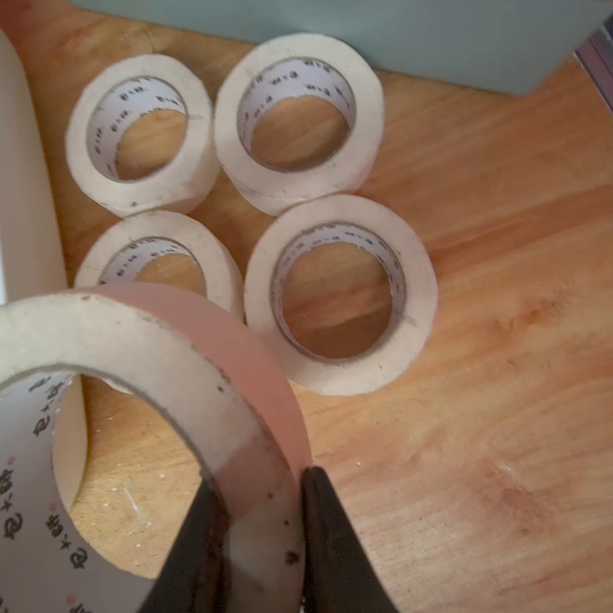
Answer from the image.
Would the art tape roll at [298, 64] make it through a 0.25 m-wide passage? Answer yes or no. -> Yes.
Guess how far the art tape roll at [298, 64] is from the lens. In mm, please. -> 260 mm.
